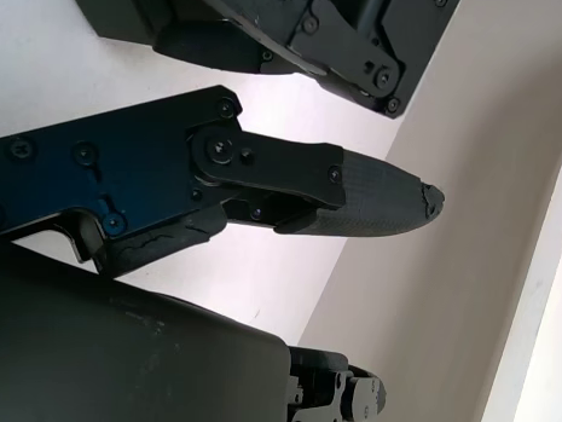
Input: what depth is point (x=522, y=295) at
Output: Its depth is about 0.601 m.
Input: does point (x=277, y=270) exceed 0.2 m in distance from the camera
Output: yes
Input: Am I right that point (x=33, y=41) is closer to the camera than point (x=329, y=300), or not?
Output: yes
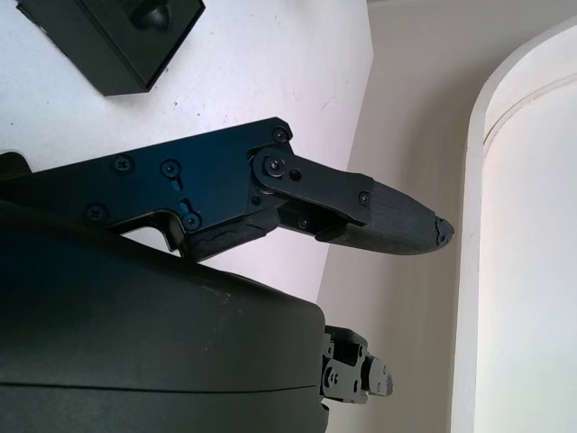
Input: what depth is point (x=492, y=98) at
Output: Its depth is about 0.695 m.
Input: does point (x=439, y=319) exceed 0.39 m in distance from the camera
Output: yes
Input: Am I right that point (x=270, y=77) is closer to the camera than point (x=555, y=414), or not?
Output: yes
